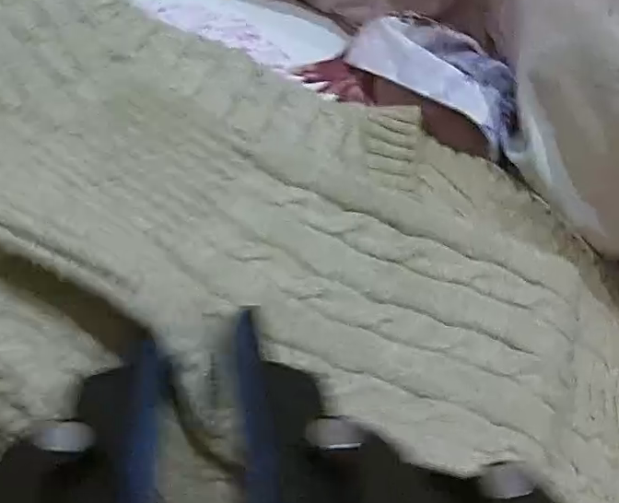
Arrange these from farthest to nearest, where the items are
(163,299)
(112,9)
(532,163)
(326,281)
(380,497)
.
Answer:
(532,163)
(112,9)
(326,281)
(163,299)
(380,497)

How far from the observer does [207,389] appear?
0.115 m

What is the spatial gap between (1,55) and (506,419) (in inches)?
6.84

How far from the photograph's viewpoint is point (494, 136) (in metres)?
0.222

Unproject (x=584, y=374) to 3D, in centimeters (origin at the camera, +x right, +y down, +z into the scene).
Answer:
(10.4, 4.7, 19.1)

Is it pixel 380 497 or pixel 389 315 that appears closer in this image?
pixel 380 497

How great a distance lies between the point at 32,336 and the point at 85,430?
1.72 inches

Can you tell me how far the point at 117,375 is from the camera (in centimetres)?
9.6

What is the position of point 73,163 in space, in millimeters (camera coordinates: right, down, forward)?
(-63, -23, 142)

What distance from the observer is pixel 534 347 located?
13.6 centimetres

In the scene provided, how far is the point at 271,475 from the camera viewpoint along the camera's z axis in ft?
0.259

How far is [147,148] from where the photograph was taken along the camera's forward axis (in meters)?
0.153

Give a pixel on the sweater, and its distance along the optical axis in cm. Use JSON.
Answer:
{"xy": [295, 234], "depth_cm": 15.1}

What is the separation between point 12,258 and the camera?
12.3 cm

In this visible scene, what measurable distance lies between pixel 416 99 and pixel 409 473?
0.588 ft

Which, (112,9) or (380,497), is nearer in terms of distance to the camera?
(380,497)

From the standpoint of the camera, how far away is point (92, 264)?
121mm

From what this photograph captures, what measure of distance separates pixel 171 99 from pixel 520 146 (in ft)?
0.463
